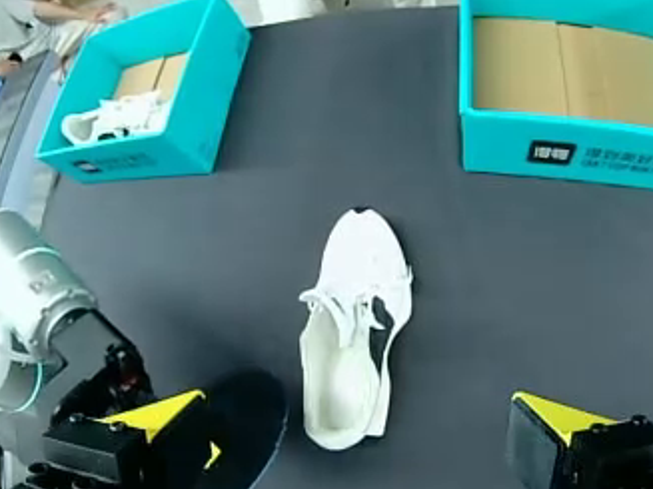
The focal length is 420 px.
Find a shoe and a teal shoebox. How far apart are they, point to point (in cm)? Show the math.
Shoe: at (358, 304), depth ~ 45.1 cm
Teal shoebox: at (594, 74), depth ~ 53.5 cm
Gap across the image ~ 48.7 cm
Depth gap = 53.5 - 45.1 = 8.4 cm
Total distance = sqrt(gap across the image**2 + depth gap**2) = sqrt(48.7**2 + 8.4**2) = 49.4 cm
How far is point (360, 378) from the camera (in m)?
0.430
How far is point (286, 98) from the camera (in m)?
0.658
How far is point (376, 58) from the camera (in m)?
0.635
